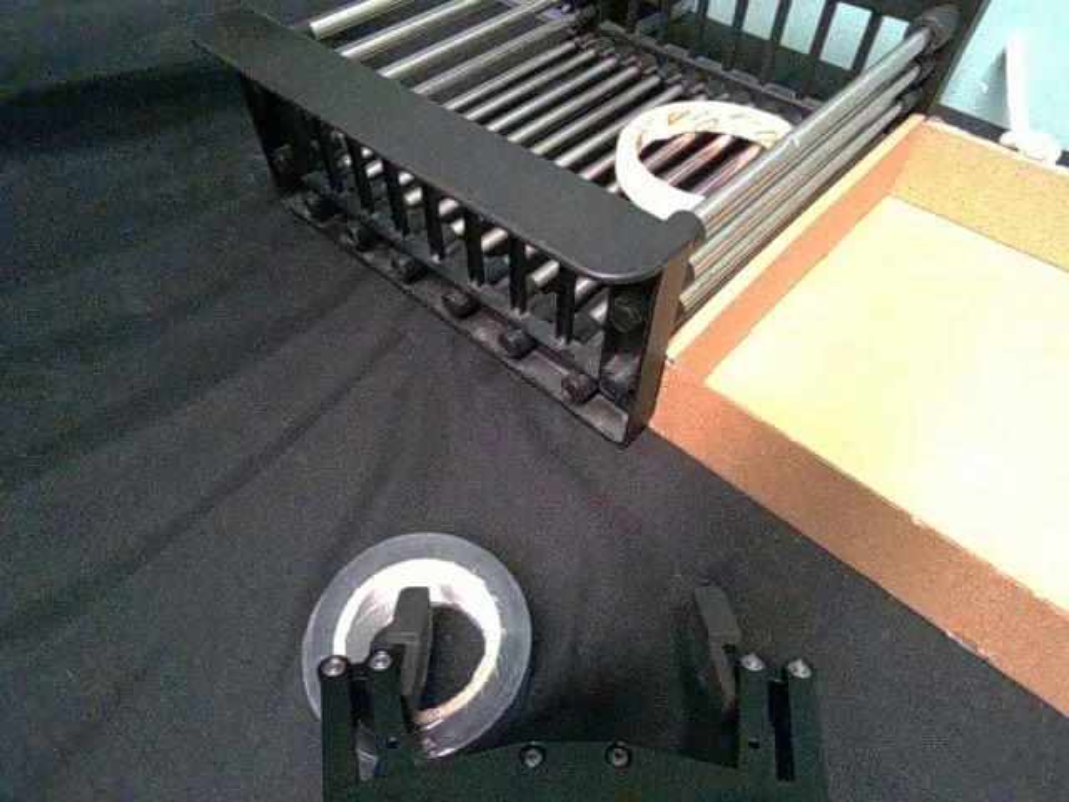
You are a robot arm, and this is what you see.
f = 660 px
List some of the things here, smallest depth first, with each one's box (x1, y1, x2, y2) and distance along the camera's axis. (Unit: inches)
1. brown cardboard box: [653, 117, 1069, 713], 9.8 in
2. black metal dish rack: [199, 0, 982, 443], 10.8 in
3. white tape roll: [615, 100, 792, 219], 11.5 in
4. white plastic object: [999, 33, 1062, 164], 13.3 in

